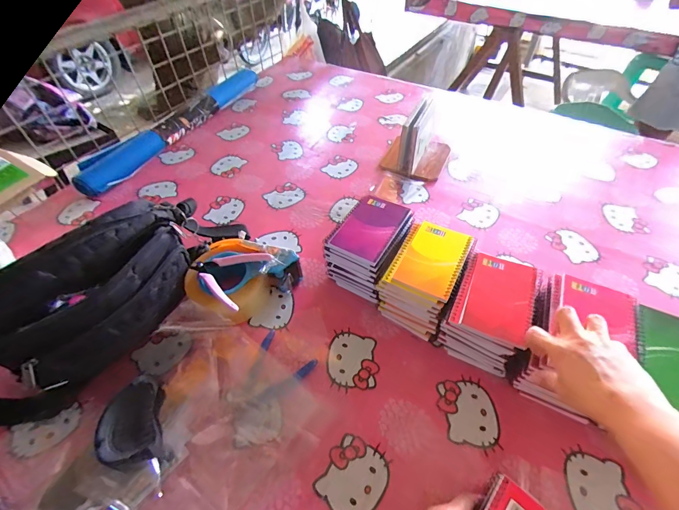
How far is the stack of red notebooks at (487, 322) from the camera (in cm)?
49.8
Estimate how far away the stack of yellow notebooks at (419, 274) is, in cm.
54.1
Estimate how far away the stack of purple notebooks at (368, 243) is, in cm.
58.7
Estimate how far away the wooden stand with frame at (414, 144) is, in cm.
77.3
